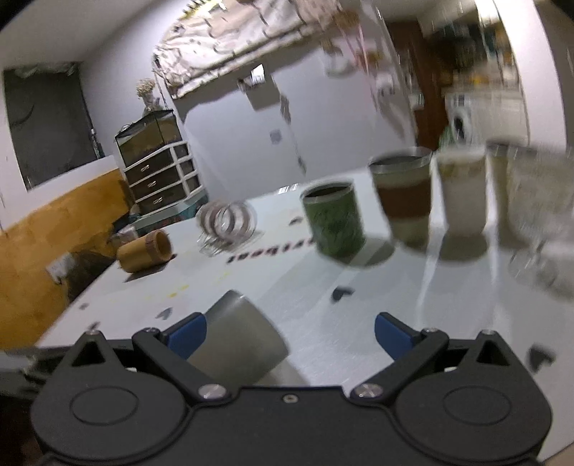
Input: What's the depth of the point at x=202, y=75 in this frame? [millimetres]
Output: Roughly 1040 mm from the viewpoint.
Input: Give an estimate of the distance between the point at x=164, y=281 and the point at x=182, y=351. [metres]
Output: 0.397 m or so.
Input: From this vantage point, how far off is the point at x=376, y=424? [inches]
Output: Somewhere near 1.8 in.
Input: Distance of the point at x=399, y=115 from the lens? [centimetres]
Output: About 106.5 cm.
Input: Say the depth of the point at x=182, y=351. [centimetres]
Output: 10.3 cm or so.
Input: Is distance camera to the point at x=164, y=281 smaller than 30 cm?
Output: No.
